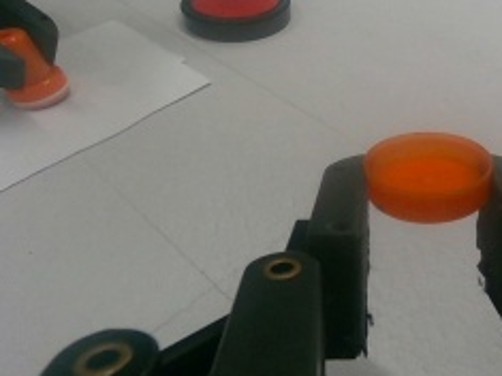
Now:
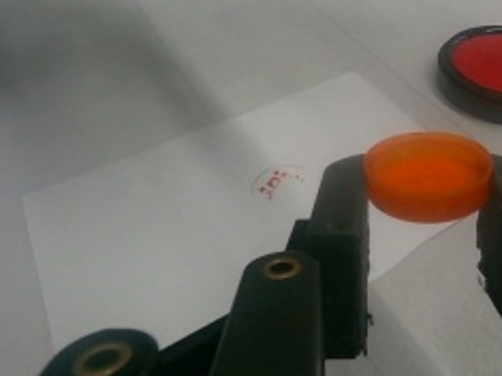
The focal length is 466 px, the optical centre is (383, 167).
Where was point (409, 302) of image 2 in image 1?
[143, 146]
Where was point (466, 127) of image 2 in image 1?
[206, 47]
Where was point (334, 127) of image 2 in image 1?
[98, 58]
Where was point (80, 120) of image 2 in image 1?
out of view
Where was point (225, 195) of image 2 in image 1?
[0, 109]
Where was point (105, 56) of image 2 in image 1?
out of view
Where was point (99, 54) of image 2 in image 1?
out of view
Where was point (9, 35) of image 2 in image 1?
out of view
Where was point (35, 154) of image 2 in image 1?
out of view
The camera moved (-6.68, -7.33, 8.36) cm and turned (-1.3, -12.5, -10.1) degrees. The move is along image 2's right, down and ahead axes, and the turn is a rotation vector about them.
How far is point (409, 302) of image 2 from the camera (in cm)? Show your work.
In image 1: (143, 146)
Lens distortion: small
Without the rotation = (143, 146) rotated by (1.3, 12.5, 10.1) degrees = (267, 107)
Shift in y = 107 − 302 = -195 px
Pixels from centre = 107 − 167 = -60 px
Depth = (focal length × move down − pixels from centre × move ahead) / shift = (466 × (-7.33) − (-60) × 8.36) / (-195) = (-3415.78 − (-501.6)) / (-195) = -2914.18 / (-195) = 14.9 cm
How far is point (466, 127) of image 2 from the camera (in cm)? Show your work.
In image 1: (206, 47)
Lens distortion: small
Without the rotation = (206, 47) rotated by (1.3, 12.5, 10.1) degrees = (337, 23)
Shift in x = 337 − 466 = -129 px
Pixels from centre = 337 − 383 = -46 px
Depth = (focal length × move right − pixels from centre × move ahead) / shift = (466 × (-6.68) − (-46) × 8.36) / (-129) = (-3112.88 − (-384.56)) / (-129) = -2728.32 / (-129) = 21.1 cm
